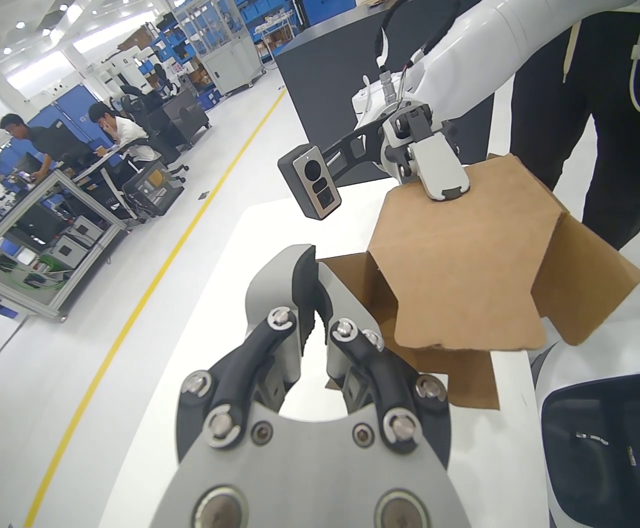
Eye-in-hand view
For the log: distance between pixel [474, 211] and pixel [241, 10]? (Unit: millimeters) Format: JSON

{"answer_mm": 6969}

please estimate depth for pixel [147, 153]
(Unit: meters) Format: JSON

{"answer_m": 2.644}

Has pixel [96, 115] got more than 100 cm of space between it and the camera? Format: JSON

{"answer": true}

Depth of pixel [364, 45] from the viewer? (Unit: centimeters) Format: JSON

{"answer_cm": 74.9}

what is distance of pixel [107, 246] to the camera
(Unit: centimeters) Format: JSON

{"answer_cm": 261.3}

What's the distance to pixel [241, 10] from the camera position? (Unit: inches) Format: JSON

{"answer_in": 176.6}

